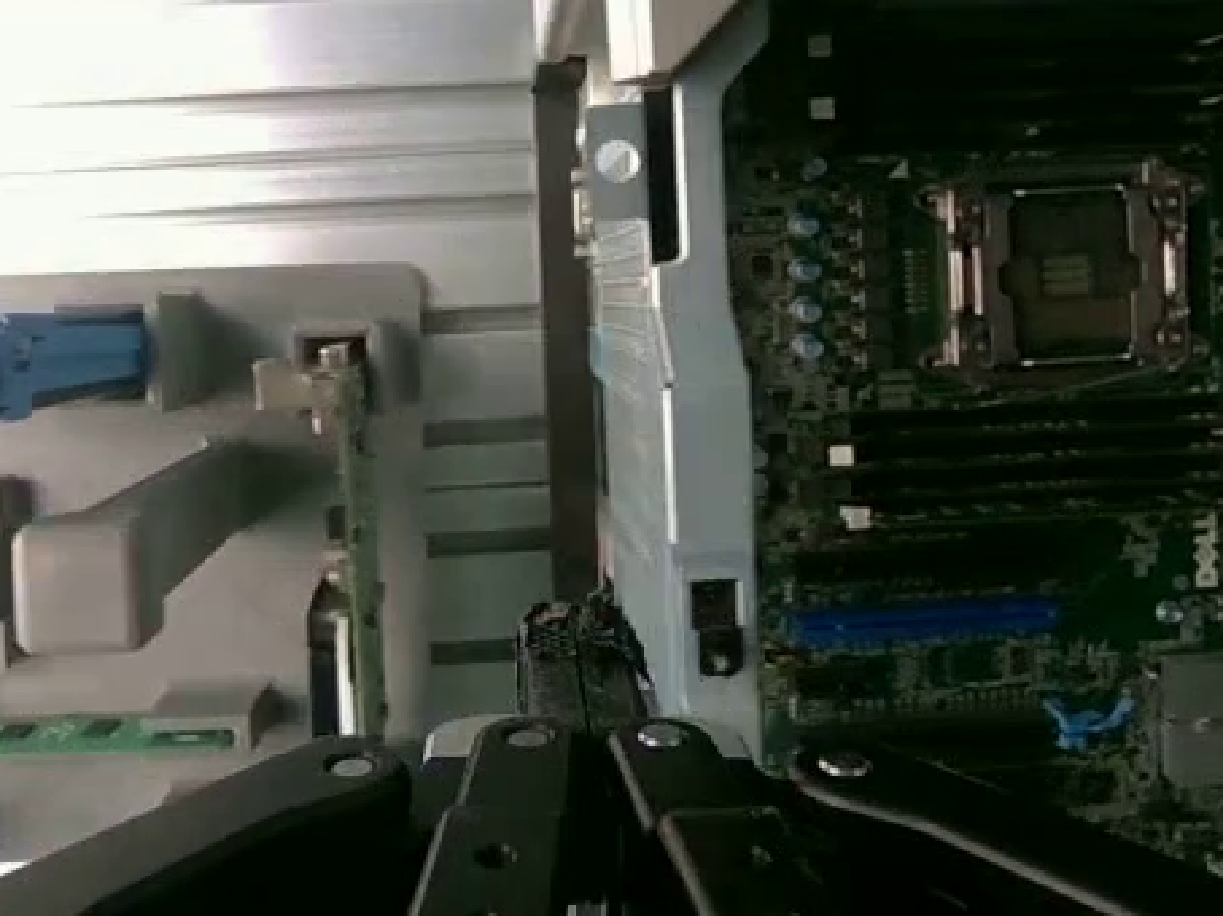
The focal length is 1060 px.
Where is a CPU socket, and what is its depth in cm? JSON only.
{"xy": [1062, 254], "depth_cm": 36.1}
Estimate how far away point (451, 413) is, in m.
0.379
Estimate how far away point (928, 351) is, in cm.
36.2
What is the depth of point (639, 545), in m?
0.260
